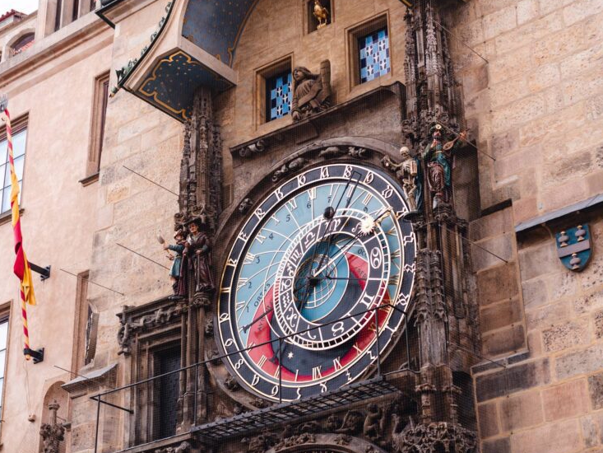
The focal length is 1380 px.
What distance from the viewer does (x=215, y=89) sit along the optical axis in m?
14.9

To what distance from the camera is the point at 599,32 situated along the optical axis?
12.1 m

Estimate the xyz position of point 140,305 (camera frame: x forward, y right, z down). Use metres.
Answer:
(14.37, -1.68, 0.82)

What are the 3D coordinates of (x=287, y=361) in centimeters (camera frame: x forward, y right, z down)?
(1252, -13, 123)

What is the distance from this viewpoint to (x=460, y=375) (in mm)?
11335

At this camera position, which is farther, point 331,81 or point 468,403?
point 331,81

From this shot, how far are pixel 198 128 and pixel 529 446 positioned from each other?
5413 millimetres

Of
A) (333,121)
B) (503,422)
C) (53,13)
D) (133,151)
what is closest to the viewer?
(503,422)

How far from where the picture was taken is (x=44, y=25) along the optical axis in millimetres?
19533

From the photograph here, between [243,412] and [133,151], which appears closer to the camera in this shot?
[243,412]

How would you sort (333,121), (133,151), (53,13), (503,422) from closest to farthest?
(503,422) → (333,121) → (133,151) → (53,13)

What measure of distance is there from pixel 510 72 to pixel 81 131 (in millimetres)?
6983

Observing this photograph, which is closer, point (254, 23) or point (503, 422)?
point (503, 422)

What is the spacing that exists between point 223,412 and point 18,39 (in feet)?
30.7

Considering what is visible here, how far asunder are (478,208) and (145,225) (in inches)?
171

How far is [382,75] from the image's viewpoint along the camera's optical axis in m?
13.6

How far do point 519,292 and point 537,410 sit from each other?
1.08 m

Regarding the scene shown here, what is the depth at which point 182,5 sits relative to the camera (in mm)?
14321

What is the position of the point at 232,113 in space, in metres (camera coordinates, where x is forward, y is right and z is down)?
(14.70, -0.74, -1.21)

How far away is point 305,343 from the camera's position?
12472 millimetres

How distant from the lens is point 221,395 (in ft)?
42.3

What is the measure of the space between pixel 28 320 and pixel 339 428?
6.12 m

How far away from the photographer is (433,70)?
41.6ft
